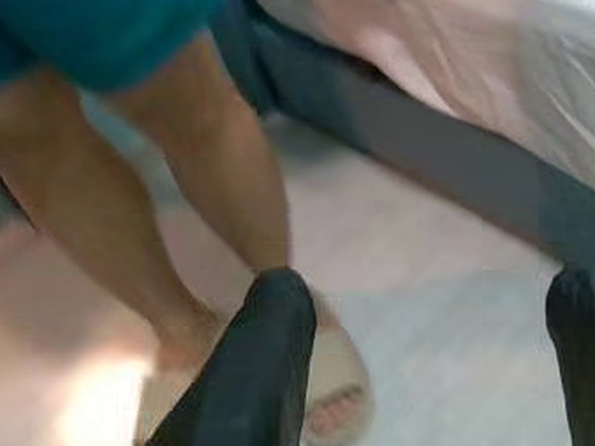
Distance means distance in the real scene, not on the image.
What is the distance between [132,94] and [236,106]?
12.5cm

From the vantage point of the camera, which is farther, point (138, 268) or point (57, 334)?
point (57, 334)

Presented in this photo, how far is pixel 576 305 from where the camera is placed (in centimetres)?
10.2

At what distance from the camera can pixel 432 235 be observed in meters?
1.054

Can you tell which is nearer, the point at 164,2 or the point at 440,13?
the point at 164,2

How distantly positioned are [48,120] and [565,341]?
617mm

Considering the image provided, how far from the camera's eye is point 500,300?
3.107 feet

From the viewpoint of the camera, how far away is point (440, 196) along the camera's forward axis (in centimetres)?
109.9

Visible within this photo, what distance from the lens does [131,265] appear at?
2.725 ft

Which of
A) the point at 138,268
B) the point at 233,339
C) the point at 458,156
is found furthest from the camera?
the point at 458,156

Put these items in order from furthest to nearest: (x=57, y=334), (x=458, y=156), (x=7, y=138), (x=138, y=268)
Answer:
(x=57, y=334), (x=458, y=156), (x=138, y=268), (x=7, y=138)

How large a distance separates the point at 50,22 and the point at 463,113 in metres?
0.518

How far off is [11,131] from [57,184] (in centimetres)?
9.7

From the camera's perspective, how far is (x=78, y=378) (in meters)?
1.028

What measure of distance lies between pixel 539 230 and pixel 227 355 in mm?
917

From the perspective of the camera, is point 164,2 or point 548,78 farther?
point 548,78

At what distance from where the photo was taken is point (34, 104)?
629mm

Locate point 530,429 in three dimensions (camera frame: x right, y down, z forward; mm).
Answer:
(269, 238, 823)

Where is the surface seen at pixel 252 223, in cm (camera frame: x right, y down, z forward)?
(-4.7, 0.0, 78.4)

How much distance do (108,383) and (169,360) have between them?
10.3 centimetres

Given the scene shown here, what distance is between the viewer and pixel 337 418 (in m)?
0.863

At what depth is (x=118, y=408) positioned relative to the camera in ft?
3.209

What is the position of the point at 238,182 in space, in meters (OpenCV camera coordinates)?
(-0.058, -0.041, 0.736)
